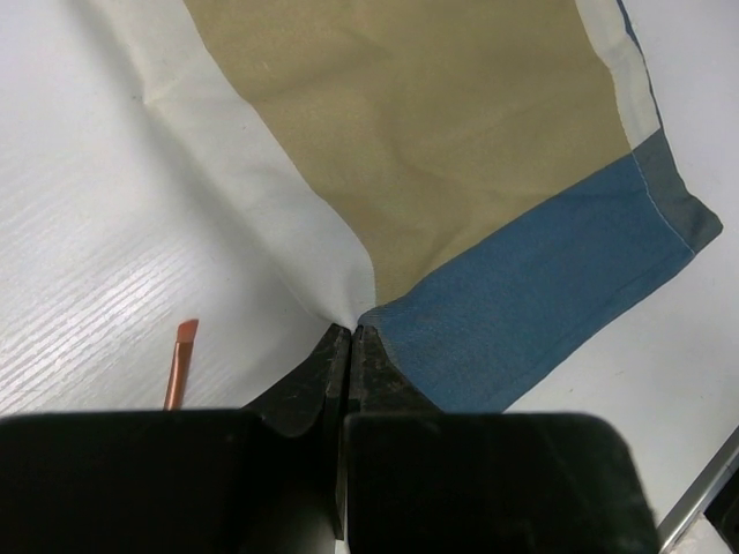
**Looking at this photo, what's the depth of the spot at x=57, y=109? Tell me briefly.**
Estimated at 17.2 cm.

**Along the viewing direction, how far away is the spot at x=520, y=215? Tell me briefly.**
Approximately 23.4 cm.

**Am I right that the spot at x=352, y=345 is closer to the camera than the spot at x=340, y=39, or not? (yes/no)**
Yes.

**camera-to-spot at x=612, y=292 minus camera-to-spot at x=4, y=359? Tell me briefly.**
By about 8.4 cm.

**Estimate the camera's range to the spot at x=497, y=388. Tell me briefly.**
The spot at x=497, y=388 sits about 23.2 cm away.

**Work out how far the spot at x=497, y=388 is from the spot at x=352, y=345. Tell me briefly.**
It's about 13.6 cm.

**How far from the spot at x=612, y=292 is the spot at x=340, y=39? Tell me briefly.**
My estimate is 19.6 cm.

